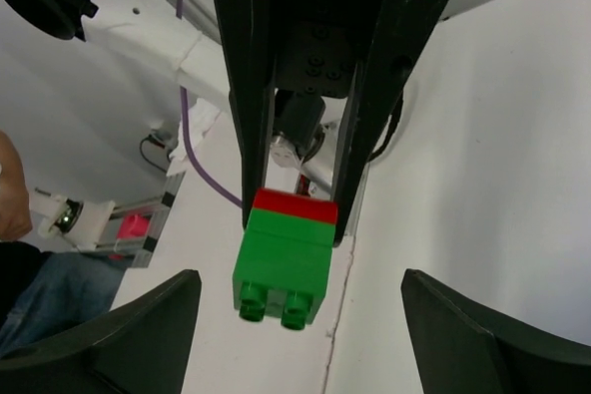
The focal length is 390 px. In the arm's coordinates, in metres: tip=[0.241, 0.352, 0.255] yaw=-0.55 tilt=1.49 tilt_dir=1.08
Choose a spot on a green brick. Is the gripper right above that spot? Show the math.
Green brick: at (264, 220)
Where the gripper would land: (300, 280)
Offset right in the image ≈ 0.001 m
Offset up in the image ≈ 0.014 m
Image right, in the arm's axes = (cos(yaw), sin(yaw)) = (cos(-0.55), sin(-0.55)) = (0.853, -0.523)
Image up, in the arm's axes = (-sin(yaw), cos(yaw)) = (0.523, 0.853)
Move = offset right × image right + offset up × image up = 0.001 × (0.853, -0.523) + 0.014 × (0.523, 0.853) = (0.008, 0.011) m
Goal = tip + move = (0.241, 0.352) + (0.008, 0.011) = (0.249, 0.363) m
Length of the move = √(0.008² + 0.011²) = 0.014 m
Lined up (within 0.02 m)? 0.014 < 0.02, so yes
